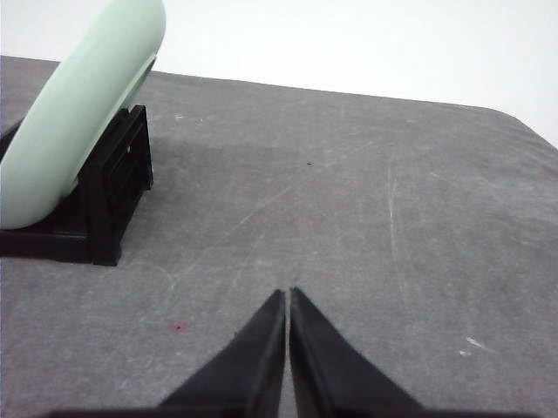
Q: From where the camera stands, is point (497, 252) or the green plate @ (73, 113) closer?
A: the green plate @ (73, 113)
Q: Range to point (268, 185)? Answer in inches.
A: 16 in
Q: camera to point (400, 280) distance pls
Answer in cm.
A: 30 cm
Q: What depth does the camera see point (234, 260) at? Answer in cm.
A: 30 cm
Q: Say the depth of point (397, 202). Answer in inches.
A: 16 in
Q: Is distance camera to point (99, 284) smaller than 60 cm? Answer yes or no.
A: yes
